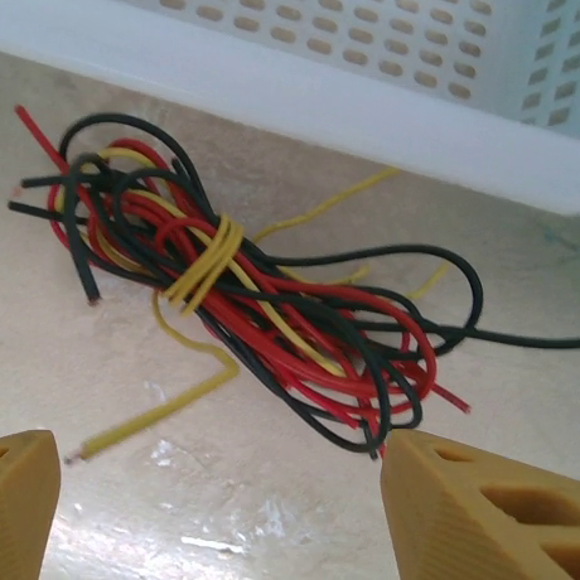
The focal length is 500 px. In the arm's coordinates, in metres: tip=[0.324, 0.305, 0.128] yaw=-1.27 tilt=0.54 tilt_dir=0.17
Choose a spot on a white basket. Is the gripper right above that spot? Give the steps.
White basket: pixel (424, 75)
Going straight down, the gripper lands at: (201, 375)
Gap right in the image ≈ 0.094 m
Gap up in the image ≈ 0.127 m
Image right, in the arm's axes = (cos(yaw), sin(yaw)) = (cos(-1.27), sin(-1.27)) = (0.296, -0.955)
Image up, in the arm's axes = (-sin(yaw), cos(yaw)) = (0.955, 0.296)
Move = gap right · image right + gap up · image up = 0.094 · (0.296, -0.955) + 0.127 · (0.955, 0.296) = (0.149, -0.052) m
Target = tip + move = (0.324, 0.305) + (0.149, -0.052) = (0.473, 0.253) m
Length of the move = √(0.149² + (-0.052)²) = 0.158 m
Lined up (within 0.02 m)? 0.158 ≥ 0.02, so no
